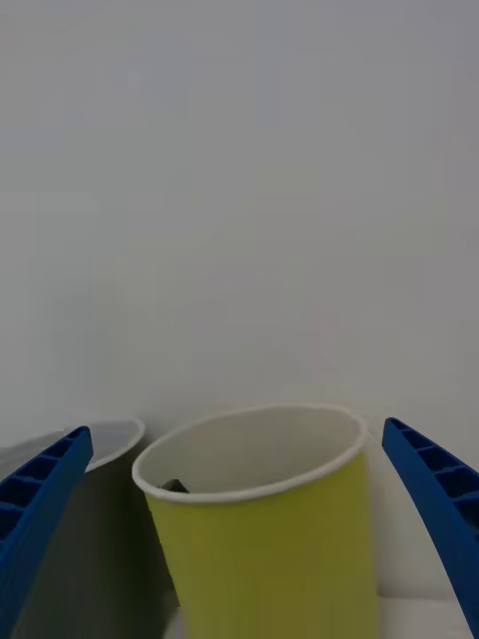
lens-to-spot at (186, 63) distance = 41.9 cm.
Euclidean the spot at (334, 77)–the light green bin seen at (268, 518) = 39.5 cm.
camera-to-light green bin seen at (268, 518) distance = 25.8 cm.
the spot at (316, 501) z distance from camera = 26.8 cm.
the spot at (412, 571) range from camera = 42.8 cm.
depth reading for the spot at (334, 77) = 37.8 cm.
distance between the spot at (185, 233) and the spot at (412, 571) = 45.5 cm.
